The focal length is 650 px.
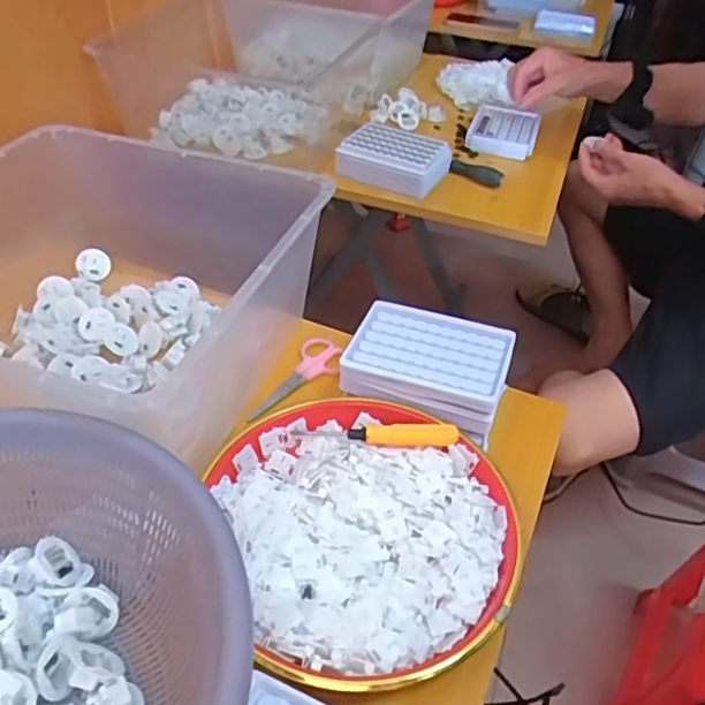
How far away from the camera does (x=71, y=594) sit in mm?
384

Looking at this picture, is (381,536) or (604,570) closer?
(381,536)

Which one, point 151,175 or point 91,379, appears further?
point 151,175

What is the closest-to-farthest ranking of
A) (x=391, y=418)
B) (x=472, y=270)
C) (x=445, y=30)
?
(x=391, y=418) < (x=445, y=30) < (x=472, y=270)

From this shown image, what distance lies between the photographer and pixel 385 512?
444 millimetres

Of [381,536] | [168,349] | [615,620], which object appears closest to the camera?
[381,536]

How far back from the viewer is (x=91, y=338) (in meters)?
0.579

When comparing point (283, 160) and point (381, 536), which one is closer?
point (381, 536)

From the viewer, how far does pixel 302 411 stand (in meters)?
0.514

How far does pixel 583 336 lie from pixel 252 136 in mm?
820

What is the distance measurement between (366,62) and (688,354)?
1.967 ft

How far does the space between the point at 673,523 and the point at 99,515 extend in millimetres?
886

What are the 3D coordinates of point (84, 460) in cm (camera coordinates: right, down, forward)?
(-16.0, 6.4, 38.4)

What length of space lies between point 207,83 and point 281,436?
0.627 metres

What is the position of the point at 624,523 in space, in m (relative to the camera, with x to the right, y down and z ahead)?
(0.429, 0.269, 1.017)

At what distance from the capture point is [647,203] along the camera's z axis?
838 millimetres

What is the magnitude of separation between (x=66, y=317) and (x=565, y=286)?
115.1 centimetres

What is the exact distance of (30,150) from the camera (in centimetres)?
60.7

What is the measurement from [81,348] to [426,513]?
0.333 m

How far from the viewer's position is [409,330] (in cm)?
56.6

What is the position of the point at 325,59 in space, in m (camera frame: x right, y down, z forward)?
(-0.043, -0.462, 1.016)

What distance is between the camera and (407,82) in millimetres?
1024

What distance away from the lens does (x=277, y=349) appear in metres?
0.616
